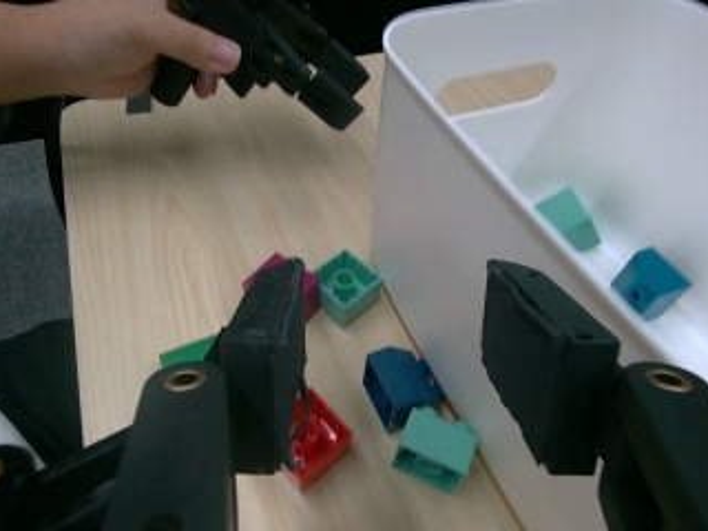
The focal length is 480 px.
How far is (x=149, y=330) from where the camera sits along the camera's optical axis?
0.897 ft

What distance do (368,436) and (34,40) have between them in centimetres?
28.9

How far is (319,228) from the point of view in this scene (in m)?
0.334

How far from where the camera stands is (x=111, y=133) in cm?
38.9

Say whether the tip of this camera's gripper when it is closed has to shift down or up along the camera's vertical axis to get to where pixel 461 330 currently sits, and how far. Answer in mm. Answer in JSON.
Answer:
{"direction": "down", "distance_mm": 21}

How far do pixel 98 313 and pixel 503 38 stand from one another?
271 mm

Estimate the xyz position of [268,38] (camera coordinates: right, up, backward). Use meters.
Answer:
(-0.050, 0.133, -0.280)

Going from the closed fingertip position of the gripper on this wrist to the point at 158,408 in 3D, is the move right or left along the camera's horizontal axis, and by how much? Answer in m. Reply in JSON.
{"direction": "left", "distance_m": 0.034}

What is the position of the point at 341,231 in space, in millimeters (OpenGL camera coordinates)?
(-8, 24, -334)

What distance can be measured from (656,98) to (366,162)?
198mm

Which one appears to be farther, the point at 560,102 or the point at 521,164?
the point at 521,164

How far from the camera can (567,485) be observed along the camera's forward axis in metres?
0.170

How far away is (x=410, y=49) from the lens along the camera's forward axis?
8.98 inches

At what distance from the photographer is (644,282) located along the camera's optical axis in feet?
0.895

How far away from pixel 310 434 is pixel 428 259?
0.325 ft

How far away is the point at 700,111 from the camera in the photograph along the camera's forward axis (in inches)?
10.13

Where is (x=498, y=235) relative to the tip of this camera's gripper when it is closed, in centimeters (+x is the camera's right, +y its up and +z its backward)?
(3.8, 1.6, -4.4)

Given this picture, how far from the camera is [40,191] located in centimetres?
122.3

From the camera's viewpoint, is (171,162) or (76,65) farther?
(171,162)

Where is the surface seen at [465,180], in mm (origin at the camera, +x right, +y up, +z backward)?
(38, 29, -165)

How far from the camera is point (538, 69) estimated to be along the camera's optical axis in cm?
50.3

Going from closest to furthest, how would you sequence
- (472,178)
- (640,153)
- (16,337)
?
(472,178) < (640,153) < (16,337)

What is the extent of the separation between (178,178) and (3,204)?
1110 millimetres

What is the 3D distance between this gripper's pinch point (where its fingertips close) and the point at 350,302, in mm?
157

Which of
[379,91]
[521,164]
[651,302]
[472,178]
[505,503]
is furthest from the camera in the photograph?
[379,91]

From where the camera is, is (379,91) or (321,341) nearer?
(321,341)

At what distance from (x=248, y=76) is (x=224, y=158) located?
0.331 feet
